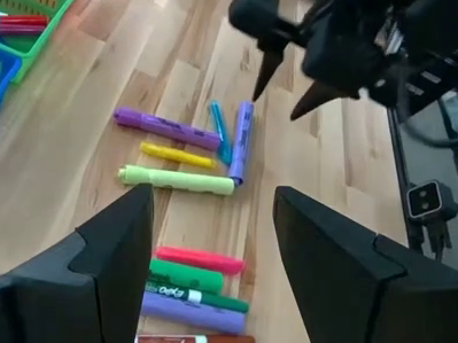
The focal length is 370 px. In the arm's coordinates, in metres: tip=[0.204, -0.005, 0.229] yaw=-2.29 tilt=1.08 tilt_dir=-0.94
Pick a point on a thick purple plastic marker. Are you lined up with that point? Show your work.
Thick purple plastic marker: at (237, 170)
Where the gripper would land, going straight down: below the picture
Offset right in the picture: about 0.132 m
Offset up in the picture: about 0.179 m
Picture right, in the arm's axes = (cos(yaw), sin(yaw)) = (cos(-2.29), sin(-2.29)) = (-0.659, -0.752)
Picture up, in the arm's axes = (-sin(yaw), cos(yaw)) = (0.752, -0.659)
Move = offset right * picture right + offset up * picture up = 0.132 * (-0.659, -0.752) + 0.179 * (0.752, -0.659) = (0.048, -0.217) m
Goal = tip + move = (0.204, -0.005) + (0.048, -0.217) = (0.252, -0.222) m
Distance to move = sqrt(0.048^2 + (-0.217)^2) = 0.222 m
Lined up (within 0.02 m)? 0.222 >= 0.02, so no
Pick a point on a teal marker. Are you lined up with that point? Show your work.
Teal marker: at (219, 123)
Where the gripper would land, going straight down: below the picture
Offset right in the picture: about 0.116 m
Offset up in the picture: about 0.245 m
Picture right, in the arm's axes = (cos(yaw), sin(yaw)) = (cos(-2.29), sin(-2.29)) = (-0.659, -0.752)
Picture up, in the arm's axes = (-sin(yaw), cos(yaw)) = (0.752, -0.659)
Move = offset right * picture right + offset up * picture up = 0.116 * (-0.659, -0.752) + 0.245 * (0.752, -0.659) = (0.108, -0.249) m
Goal = tip + move = (0.204, -0.005) + (0.108, -0.249) = (0.312, -0.254) m
Distance to move = sqrt(0.108^2 + (-0.249)^2) = 0.271 m
Lined up (within 0.02 m)? 0.271 >= 0.02, so no
